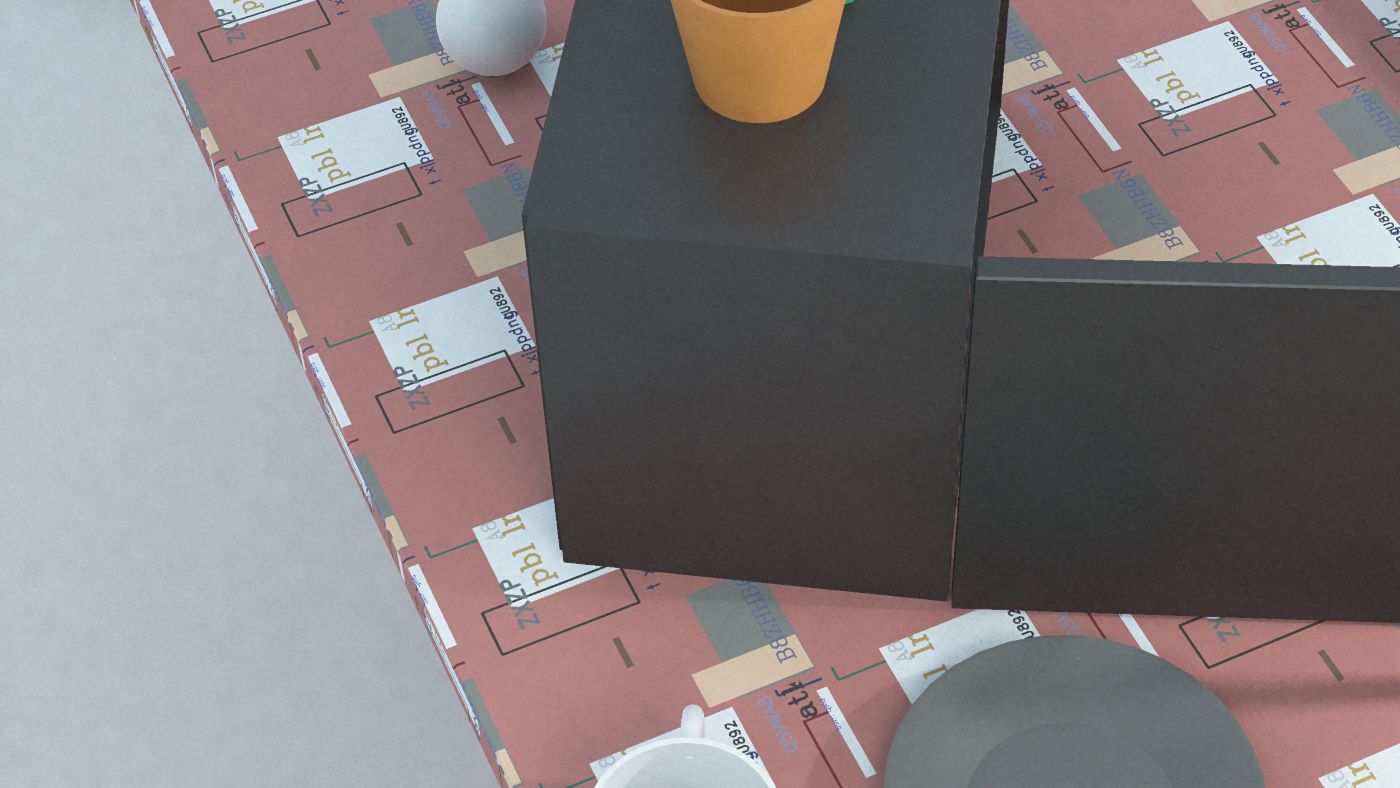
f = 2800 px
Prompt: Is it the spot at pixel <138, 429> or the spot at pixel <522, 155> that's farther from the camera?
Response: spot at pixel <138, 429>

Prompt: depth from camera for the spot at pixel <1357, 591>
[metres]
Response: 1.4

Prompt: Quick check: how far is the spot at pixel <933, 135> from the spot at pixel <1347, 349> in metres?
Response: 0.2

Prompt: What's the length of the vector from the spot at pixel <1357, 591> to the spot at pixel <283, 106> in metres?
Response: 0.7

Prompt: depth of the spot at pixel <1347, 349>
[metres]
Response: 1.3

